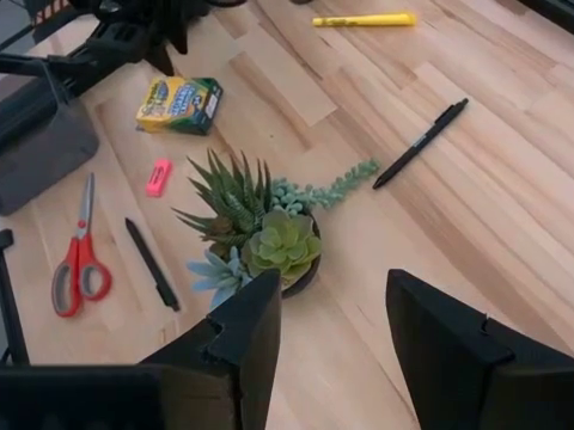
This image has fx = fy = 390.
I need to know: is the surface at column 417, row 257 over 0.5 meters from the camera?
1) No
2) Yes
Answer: 1)
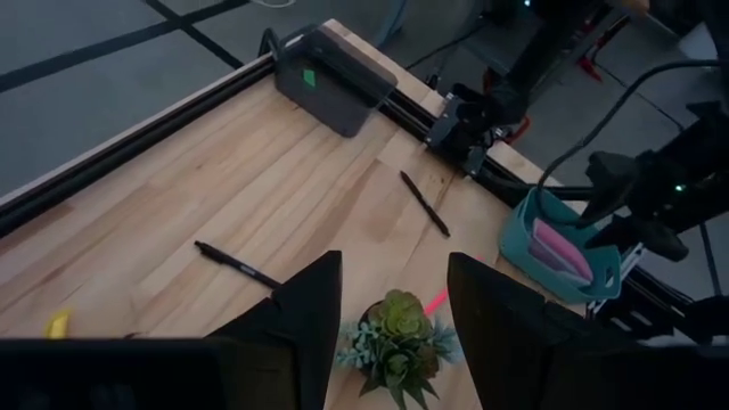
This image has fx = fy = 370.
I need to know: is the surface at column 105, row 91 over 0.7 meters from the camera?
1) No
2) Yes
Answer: 2)
